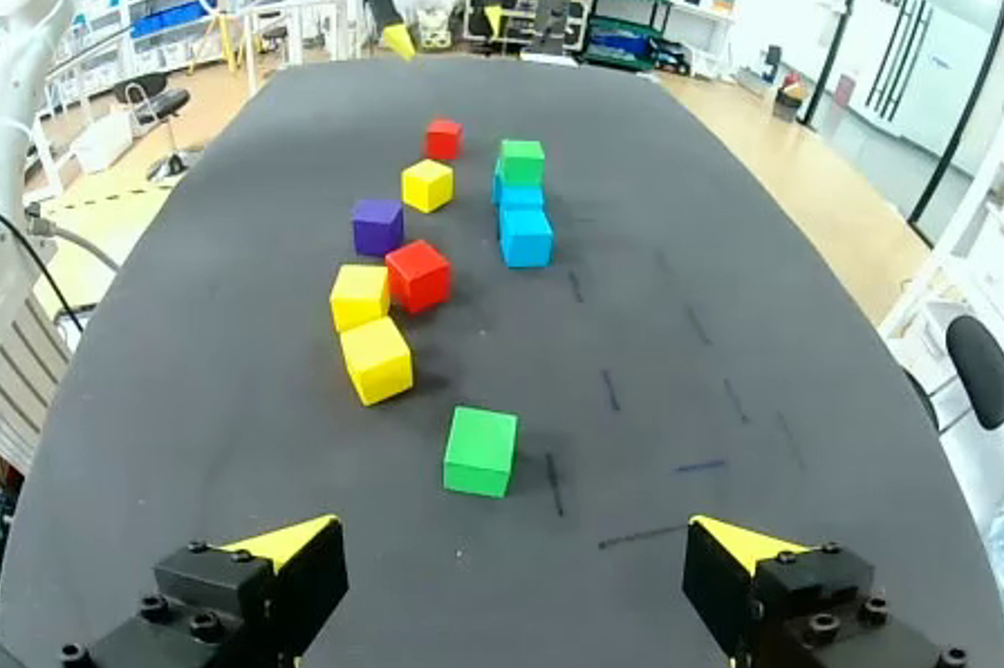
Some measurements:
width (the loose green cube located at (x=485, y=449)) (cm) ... 3.0
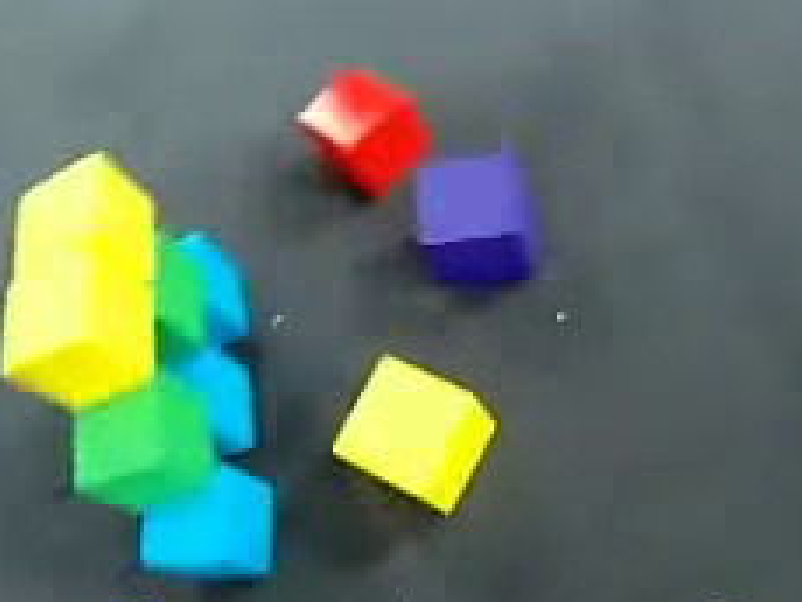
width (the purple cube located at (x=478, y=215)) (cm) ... 3.5
